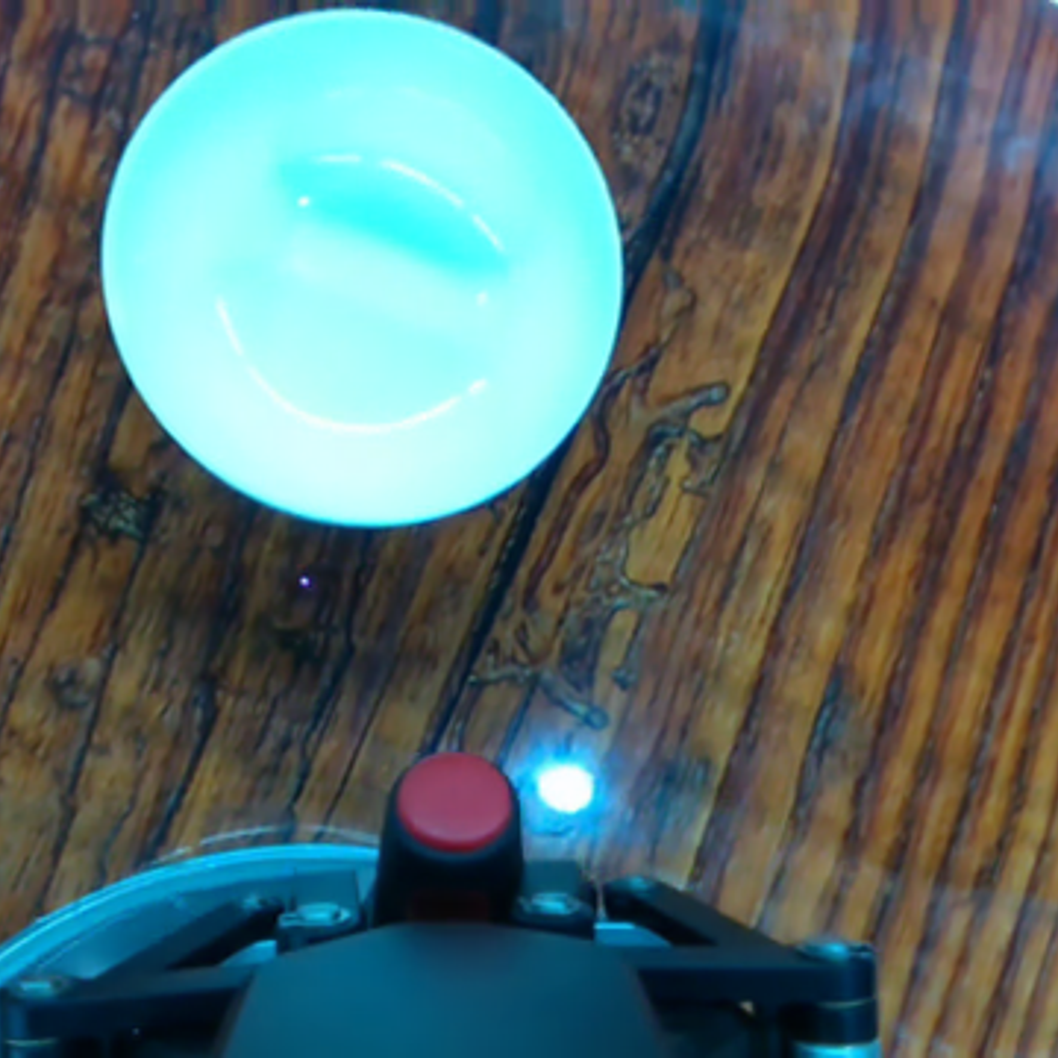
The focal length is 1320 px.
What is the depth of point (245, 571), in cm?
46.2
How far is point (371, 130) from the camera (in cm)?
43.9
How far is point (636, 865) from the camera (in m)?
0.480
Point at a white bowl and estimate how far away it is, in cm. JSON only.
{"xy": [362, 233], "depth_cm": 45.9}
